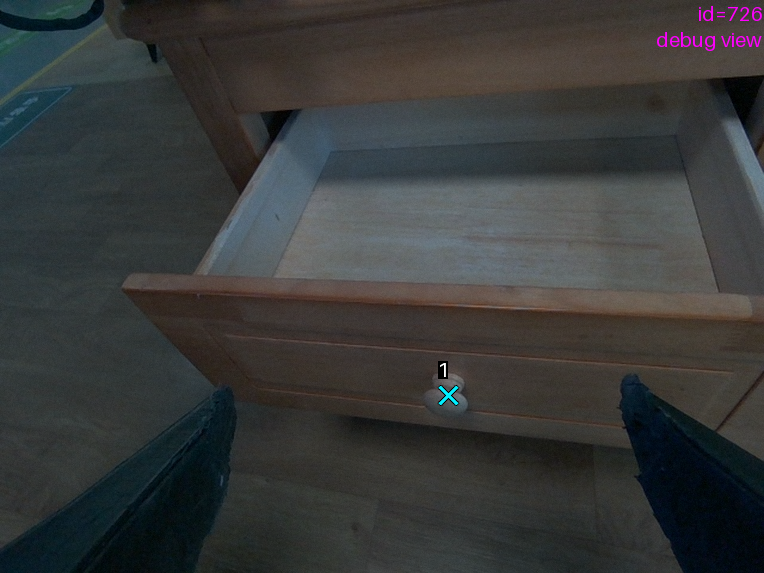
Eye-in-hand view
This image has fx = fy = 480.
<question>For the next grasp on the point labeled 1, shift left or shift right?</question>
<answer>With the gripper as reference, the point labeled 1 sits to the right.</answer>
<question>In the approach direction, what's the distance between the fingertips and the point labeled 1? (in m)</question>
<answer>To be level with the point labeled 1, the gripper must still advance 0.116 m.</answer>
